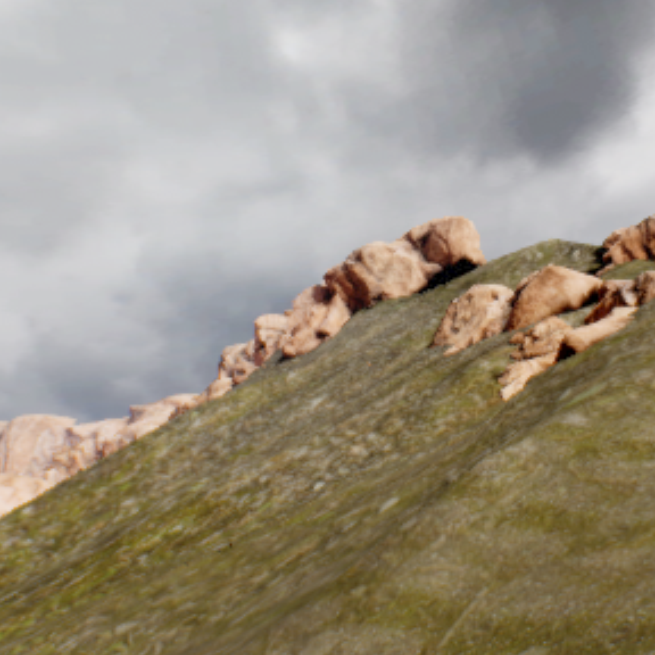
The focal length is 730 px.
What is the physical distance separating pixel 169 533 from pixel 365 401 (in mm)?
22329

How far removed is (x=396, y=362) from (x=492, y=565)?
67.7 m

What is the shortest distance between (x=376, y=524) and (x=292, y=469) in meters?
29.2

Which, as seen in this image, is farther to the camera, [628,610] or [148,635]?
[148,635]

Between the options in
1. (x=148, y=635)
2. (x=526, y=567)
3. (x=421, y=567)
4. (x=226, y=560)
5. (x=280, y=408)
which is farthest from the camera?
(x=280, y=408)

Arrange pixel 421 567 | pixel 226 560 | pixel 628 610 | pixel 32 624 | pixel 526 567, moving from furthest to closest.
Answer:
pixel 32 624
pixel 226 560
pixel 421 567
pixel 526 567
pixel 628 610

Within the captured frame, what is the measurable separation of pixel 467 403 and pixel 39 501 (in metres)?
50.4

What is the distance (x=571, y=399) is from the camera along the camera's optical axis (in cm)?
2376

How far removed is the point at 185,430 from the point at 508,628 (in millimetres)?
78402

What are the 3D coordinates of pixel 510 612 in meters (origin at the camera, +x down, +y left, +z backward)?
(4.14, -2.84, -11.57)

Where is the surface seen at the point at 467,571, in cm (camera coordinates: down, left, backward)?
(425, -265, -1393)

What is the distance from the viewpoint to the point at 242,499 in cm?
5169

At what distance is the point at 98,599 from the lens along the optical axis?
4171 centimetres

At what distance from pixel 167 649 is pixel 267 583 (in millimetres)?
3274

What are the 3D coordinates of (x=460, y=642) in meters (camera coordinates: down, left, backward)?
(4.40, -2.05, -11.41)

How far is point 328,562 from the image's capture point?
2310cm

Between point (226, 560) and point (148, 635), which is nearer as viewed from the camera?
point (148, 635)

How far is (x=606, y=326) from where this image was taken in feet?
104

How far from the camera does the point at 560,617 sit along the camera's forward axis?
10.4 metres

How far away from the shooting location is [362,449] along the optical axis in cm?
5162

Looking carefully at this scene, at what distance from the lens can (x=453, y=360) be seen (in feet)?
214

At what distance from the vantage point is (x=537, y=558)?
13256 millimetres

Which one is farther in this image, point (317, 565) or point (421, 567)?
point (317, 565)
